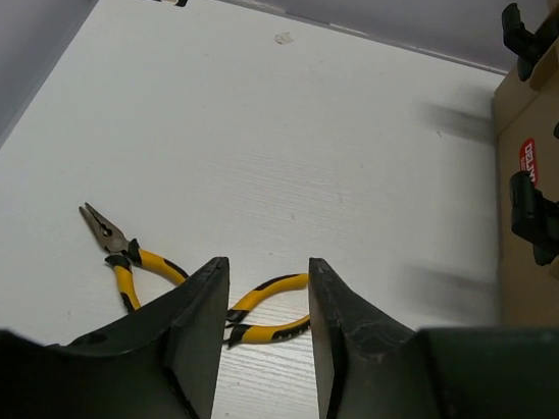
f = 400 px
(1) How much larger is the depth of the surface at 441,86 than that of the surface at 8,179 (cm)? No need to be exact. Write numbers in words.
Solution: Twenty centimetres.
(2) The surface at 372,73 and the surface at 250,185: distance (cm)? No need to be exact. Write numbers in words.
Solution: Twenty-eight centimetres.
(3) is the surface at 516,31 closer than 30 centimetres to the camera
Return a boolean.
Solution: False
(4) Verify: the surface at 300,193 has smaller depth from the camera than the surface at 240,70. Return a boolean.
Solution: True
